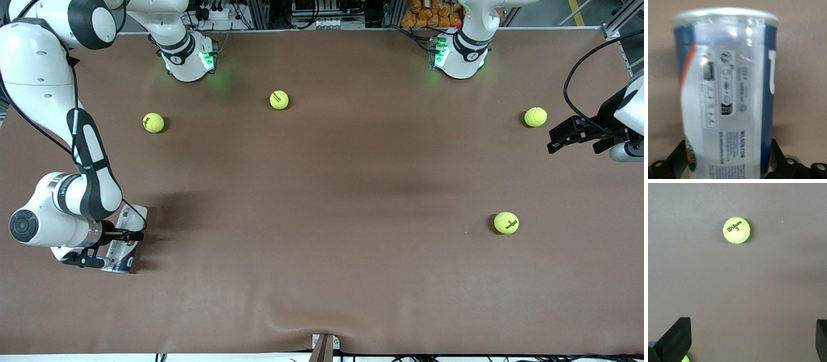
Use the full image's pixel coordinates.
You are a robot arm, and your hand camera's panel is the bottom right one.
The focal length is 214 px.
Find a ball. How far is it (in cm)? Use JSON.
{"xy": [736, 230], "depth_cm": 51.9}
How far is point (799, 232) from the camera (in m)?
0.58
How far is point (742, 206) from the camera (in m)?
0.57
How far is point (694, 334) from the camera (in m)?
0.62
